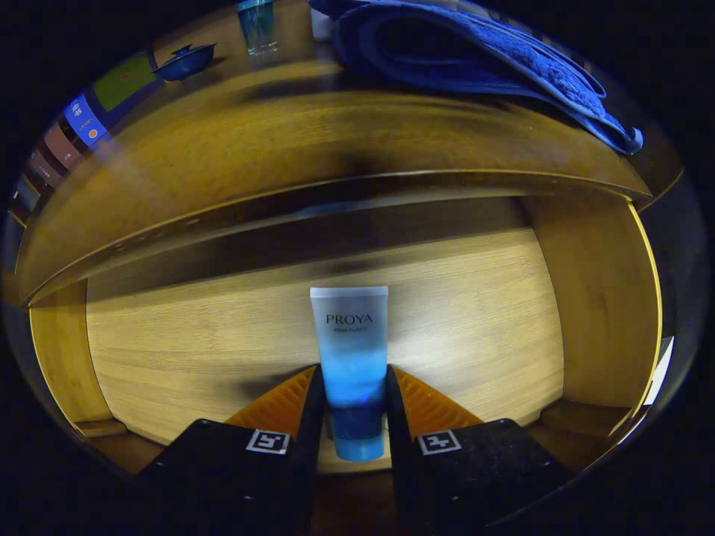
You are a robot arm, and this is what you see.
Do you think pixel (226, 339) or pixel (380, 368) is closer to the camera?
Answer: It looks like pixel (380, 368) is nearer.
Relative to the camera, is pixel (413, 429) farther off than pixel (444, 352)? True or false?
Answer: false
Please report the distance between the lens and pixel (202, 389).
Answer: Its depth is about 142 mm.
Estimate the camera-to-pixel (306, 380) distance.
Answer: Maybe 126 mm.
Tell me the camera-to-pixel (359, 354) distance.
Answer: About 119 mm from the camera.
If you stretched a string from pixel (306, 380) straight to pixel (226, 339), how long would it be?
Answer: Approximately 73 mm.
